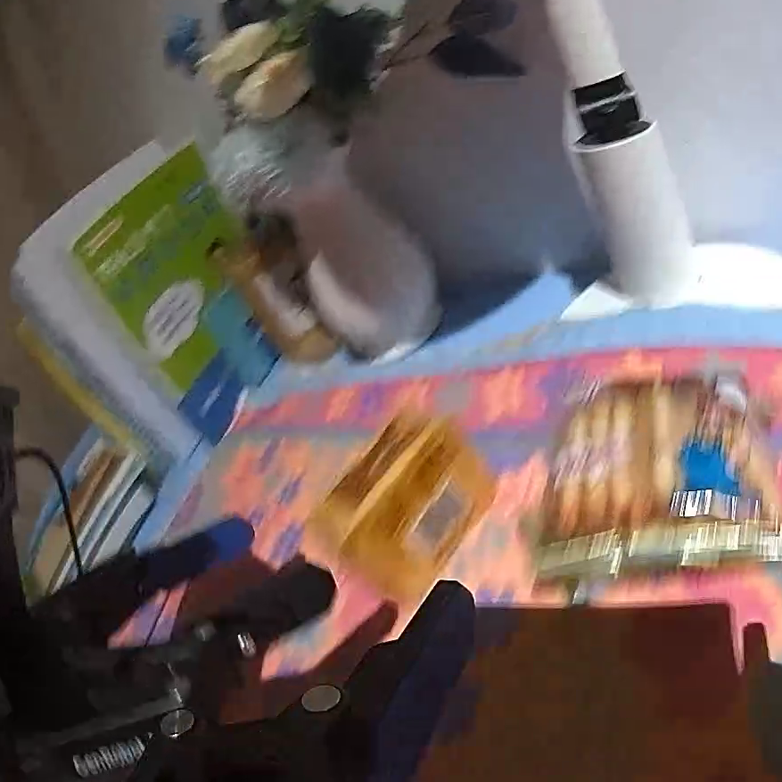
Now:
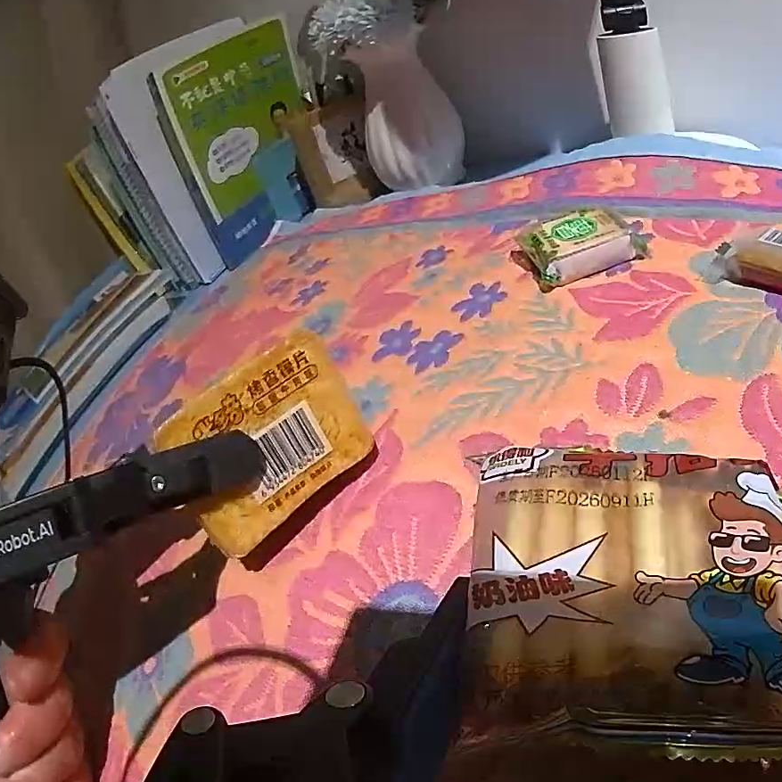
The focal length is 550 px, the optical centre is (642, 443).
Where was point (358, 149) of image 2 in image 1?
[311, 301]
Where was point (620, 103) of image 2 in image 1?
[618, 230]
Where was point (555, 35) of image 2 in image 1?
[520, 130]
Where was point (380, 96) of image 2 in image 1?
[317, 245]
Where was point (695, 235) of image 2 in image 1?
hidden
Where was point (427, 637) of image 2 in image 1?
on the gripper
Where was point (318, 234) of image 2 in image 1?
[285, 428]
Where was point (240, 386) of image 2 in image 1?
moved
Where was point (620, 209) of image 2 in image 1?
hidden
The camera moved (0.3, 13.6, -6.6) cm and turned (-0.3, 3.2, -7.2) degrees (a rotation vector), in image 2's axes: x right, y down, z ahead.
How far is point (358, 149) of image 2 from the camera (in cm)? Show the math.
Match in image 1: (311, 301)
Lens distortion: too large to triangulate
Depth by eye ≈ 45.8 cm
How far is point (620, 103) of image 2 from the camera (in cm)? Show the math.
Match in image 1: (618, 230)
Lens distortion: too large to triangulate
Depth by eye ≈ 35.3 cm
